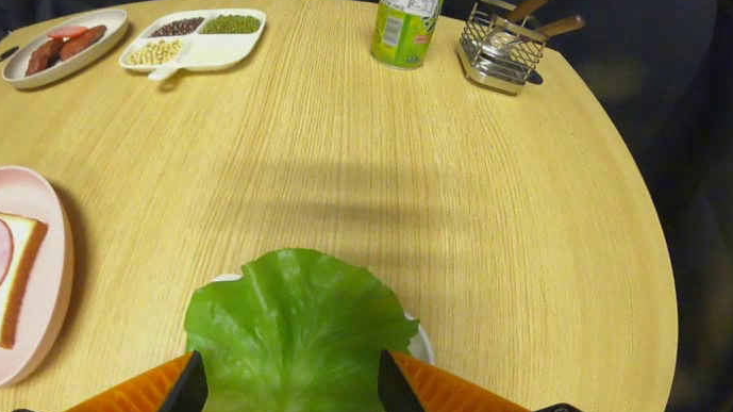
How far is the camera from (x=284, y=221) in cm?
22.7

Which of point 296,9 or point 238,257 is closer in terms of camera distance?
point 238,257

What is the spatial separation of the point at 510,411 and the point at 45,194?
0.304 meters

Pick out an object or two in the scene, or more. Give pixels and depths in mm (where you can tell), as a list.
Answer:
- wire utensil rack (499, 48)
- divided bean tray (231, 50): 317 mm
- sausage plate (112, 27)
- lettuce leaf (289, 360): 131 mm
- bread slice (13, 275): 140 mm
- table (348, 174): 258 mm

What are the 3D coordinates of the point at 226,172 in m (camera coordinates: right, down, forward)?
(-0.102, -0.029, 0.241)

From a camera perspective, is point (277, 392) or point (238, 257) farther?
point (238, 257)

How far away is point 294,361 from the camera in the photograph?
131mm

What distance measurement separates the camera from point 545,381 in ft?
0.633

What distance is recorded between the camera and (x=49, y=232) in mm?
175

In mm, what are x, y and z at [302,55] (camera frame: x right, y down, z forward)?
(-61, -187, 342)

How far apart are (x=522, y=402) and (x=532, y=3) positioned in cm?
38.2

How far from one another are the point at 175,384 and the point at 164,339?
88 millimetres

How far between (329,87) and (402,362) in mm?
277

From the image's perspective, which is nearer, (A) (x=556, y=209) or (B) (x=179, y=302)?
(B) (x=179, y=302)

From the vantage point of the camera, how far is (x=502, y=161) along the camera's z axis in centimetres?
29.9

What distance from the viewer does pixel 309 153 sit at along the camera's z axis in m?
0.263

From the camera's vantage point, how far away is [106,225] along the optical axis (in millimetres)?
200

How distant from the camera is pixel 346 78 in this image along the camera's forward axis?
0.327m
